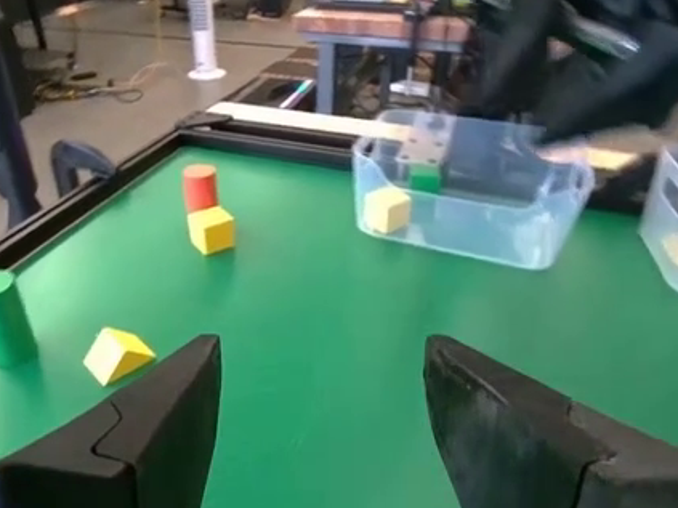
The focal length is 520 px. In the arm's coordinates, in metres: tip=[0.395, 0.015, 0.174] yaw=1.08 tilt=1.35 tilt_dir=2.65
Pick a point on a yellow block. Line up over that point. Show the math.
Yellow block: pixel (385, 202)
Spot straight below the gripper: below the picture
Error right in the picture ≈ 0.079 m
Error up in the picture ≈ 0.339 m
Picture right, in the arm's axes = (cos(yaw), sin(yaw)) = (cos(1.08), sin(1.08)) = (0.471, 0.882)
Picture up, in the arm's axes = (-sin(yaw), cos(yaw)) = (-0.882, 0.471)
Move = error right × picture right + error up × picture up = 0.079 × (0.471, 0.882) + 0.339 × (-0.882, 0.471) = (-0.262, 0.229) m
New position = tip + move = (0.395, 0.015) + (-0.262, 0.229) = (0.133, 0.244) m
Length of the move = √((-0.262)² + 0.229²) = 0.348 m
Lined up before the move (within 0.02 m)? 0.348 ≥ 0.02, so no
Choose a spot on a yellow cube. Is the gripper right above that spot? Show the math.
Yellow cube: pixel (119, 354)
Spot straight below the gripper: below the picture
Error right in the picture ≈ -0.119 m
Error up in the picture ≈ 0.176 m
Picture right, in the arm's axes = (cos(yaw), sin(yaw)) = (cos(1.08), sin(1.08)) = (0.471, 0.882)
Picture up, in the arm's axes = (-sin(yaw), cos(yaw)) = (-0.882, 0.471)
Move = error right × picture right + error up × picture up = -0.119 × (0.471, 0.882) + 0.176 × (-0.882, 0.471) = (-0.211, -0.022) m
New position = tip + move = (0.395, 0.015) + (-0.211, -0.022) = (0.184, -0.007) m
Length of the move = √((-0.211)² + (-0.022)²) = 0.212 m
Lined up (within 0.02 m)? 0.212 ≥ 0.02, so no
